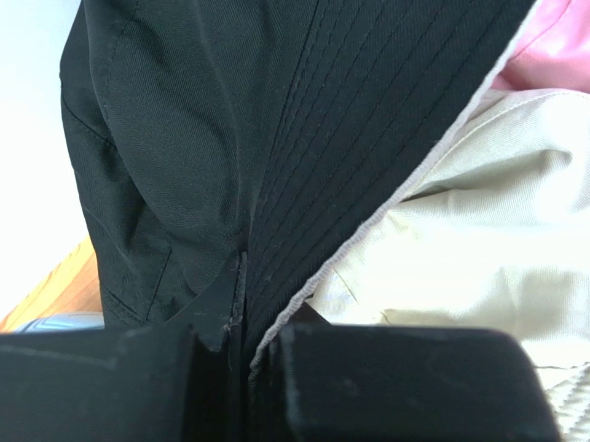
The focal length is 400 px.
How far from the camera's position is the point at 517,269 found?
19.6 cm

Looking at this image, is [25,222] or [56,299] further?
[56,299]

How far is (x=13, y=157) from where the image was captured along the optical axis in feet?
0.82

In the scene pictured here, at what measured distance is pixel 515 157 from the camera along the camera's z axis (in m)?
0.16

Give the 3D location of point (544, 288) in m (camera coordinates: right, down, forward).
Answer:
(0.112, 0.030, 0.189)

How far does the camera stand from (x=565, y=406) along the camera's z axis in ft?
0.61

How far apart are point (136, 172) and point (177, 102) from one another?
0.118 ft

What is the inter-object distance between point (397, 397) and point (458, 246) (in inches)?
7.12

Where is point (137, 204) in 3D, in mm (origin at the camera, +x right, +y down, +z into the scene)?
(-78, -8, 190)

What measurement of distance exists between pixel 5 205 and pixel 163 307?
184 mm

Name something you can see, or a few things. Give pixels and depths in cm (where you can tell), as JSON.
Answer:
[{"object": "soft black fabric bucket hat", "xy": [238, 138]}, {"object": "beige fabric bucket hat", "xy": [496, 248], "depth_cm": 19.5}]

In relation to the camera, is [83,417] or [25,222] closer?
[83,417]

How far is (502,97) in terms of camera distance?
166mm

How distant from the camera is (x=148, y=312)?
0.683ft

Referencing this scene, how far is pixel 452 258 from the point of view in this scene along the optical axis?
0.21m

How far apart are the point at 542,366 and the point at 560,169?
0.09 metres

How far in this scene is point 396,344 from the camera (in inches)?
1.36

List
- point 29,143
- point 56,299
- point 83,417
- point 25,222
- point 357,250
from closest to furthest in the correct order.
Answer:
point 83,417 → point 357,250 → point 29,143 → point 25,222 → point 56,299
